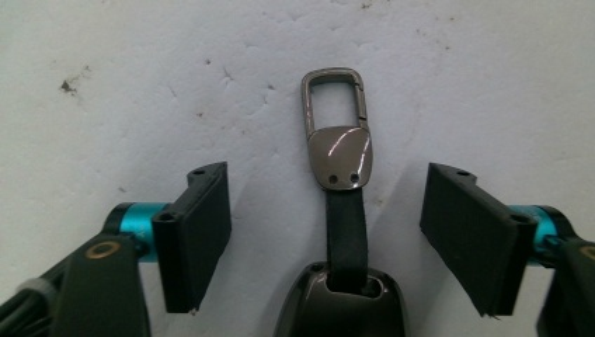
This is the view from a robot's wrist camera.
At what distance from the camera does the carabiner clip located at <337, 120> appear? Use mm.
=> Approximately 109 millimetres.
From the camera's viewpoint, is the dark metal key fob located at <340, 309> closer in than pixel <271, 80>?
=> Yes.
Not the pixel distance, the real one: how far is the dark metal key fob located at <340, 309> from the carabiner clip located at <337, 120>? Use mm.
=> Approximately 62 millimetres.
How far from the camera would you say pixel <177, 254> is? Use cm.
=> Approximately 6.5 centimetres.
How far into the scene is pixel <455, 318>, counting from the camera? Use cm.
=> Approximately 10.1 centimetres.
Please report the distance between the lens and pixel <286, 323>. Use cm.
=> Approximately 8.7 centimetres.
